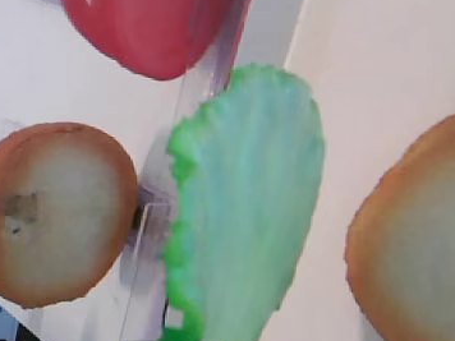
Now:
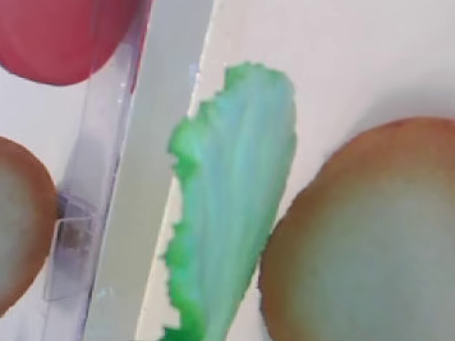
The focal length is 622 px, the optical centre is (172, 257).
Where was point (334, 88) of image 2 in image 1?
[416, 82]
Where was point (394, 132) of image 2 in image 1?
out of view
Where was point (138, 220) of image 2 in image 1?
hidden
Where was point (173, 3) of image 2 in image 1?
[266, 8]
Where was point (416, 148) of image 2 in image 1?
out of view
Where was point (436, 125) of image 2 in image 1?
out of view
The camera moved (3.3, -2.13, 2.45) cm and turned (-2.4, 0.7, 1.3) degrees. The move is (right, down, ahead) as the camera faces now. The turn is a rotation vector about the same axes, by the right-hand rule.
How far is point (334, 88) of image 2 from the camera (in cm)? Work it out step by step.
In image 1: (416, 82)
Lens distortion: small
Without the rotation = (416, 82) rotated by (2.4, -0.7, -1.3) degrees = (406, 49)
Shift in x = 406 − 334 = 72 px
Pixels from centre = 406 − 172 = 234 px
Depth = (focal length × move right − pixels from centre × move ahead) ÷ shift = (622 × 3.3 − 234 × 2.45) ÷ 72 = (2052.6 − 573.3) ÷ 72 = 1479.3 ÷ 72 = 20.5 cm
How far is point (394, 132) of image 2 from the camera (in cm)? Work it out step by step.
In image 1: out of view, so can't triangulate
Depth ≈ 18.1 cm
